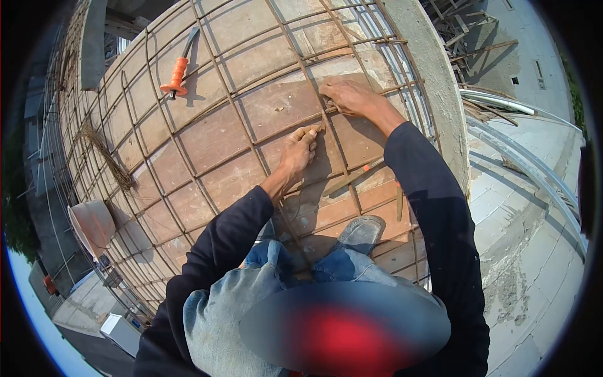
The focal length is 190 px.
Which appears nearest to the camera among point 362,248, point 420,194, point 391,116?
point 420,194

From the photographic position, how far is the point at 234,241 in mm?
309

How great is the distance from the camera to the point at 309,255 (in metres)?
0.551

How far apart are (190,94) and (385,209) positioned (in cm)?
62.2

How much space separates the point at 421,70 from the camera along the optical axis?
0.356m

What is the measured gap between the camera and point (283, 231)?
52.1cm

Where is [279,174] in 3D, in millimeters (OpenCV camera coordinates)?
(-36, -30, 359)

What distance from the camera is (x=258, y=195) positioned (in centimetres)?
34.2

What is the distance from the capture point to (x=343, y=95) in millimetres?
323

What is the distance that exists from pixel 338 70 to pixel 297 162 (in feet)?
0.824

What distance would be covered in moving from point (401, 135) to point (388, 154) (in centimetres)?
4.4

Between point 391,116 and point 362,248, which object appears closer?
point 391,116

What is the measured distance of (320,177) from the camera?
1.550 feet

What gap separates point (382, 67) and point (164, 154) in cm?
62.6

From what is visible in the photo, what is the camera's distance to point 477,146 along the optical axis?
1.629 metres

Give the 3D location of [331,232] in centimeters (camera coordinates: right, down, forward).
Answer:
(9.1, 11.6, 53.2)

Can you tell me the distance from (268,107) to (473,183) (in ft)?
5.563

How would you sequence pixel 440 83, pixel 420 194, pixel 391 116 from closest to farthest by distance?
pixel 420 194 → pixel 391 116 → pixel 440 83

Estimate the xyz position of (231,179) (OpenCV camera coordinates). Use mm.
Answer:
(-174, -28, 473)

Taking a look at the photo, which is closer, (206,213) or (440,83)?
(440,83)

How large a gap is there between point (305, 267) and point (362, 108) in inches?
18.36

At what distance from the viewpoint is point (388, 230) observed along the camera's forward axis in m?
0.533

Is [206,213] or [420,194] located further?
[206,213]
